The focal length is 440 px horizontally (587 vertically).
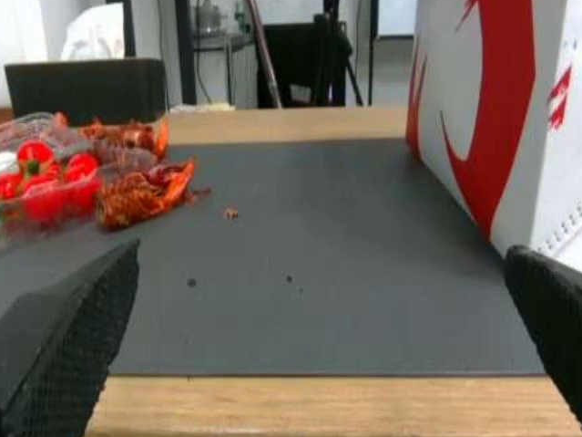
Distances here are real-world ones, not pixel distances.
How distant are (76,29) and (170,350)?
2.203 ft

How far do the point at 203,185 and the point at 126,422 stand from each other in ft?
0.883

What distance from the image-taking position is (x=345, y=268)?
0.285m

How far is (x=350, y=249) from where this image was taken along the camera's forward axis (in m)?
0.307

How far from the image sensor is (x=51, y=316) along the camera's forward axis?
8.6 cm

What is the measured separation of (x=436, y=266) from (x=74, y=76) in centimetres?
64.1

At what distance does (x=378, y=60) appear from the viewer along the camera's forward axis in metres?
2.751

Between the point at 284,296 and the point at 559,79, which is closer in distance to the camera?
the point at 559,79

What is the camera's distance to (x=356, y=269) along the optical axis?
0.934ft

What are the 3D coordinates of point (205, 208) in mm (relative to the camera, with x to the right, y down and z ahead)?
(-75, -6, 387)

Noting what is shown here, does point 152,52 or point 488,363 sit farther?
point 152,52

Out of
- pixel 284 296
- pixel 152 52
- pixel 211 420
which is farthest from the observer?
pixel 152 52

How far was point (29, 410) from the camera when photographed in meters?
0.073

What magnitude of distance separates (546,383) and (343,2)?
8.451ft

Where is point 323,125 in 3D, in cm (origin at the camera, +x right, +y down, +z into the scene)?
(5.0, -10.3, 65.7)

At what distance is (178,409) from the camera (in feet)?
0.634

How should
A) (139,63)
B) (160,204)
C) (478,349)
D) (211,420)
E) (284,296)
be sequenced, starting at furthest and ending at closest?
(139,63)
(160,204)
(284,296)
(478,349)
(211,420)

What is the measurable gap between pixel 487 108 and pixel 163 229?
9.67 inches

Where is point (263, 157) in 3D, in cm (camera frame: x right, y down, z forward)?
(-3.1, -5.3, 51.5)

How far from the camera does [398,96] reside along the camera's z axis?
2.811m

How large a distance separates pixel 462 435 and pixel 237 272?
160 mm

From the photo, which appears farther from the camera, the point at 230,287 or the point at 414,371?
the point at 230,287

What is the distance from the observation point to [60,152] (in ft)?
1.307
